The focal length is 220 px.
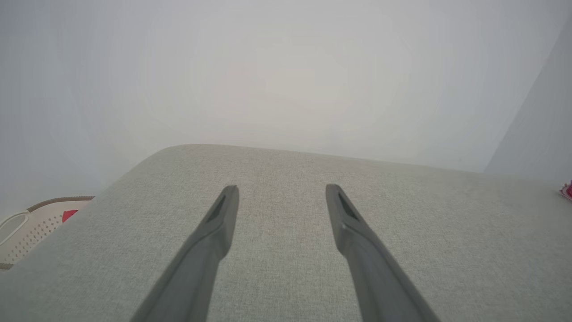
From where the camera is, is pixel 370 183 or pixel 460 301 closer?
pixel 460 301

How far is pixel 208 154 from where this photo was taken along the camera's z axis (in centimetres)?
42.2

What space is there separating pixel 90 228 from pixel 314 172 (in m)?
0.315

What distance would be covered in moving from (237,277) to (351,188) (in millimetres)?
200

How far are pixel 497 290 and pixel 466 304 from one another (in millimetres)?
44

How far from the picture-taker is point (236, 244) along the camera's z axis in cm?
24.1

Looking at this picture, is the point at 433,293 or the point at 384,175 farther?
the point at 384,175

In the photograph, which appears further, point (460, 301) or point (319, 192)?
point (319, 192)

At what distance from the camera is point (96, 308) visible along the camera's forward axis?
0.592 ft

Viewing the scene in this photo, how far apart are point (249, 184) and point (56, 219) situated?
64.6 cm

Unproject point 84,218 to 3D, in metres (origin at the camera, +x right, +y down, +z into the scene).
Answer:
(-0.260, 0.084, 0.275)

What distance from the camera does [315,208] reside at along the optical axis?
0.958 feet

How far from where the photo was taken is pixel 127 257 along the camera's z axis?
22.5 centimetres

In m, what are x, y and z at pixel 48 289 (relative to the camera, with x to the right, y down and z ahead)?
(-0.225, 0.128, 0.192)

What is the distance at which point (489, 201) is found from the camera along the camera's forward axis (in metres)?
0.315

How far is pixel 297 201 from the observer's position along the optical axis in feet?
0.991

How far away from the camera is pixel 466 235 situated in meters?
0.261

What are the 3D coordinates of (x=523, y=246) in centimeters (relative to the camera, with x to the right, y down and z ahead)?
(29.3, 11.2, 24.9)

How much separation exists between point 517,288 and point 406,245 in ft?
0.379

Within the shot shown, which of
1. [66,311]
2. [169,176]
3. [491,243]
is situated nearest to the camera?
[66,311]

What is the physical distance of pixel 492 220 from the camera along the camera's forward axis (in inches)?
11.10

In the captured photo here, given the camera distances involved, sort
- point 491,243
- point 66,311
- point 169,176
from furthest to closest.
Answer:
point 169,176, point 491,243, point 66,311

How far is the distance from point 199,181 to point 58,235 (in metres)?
0.177
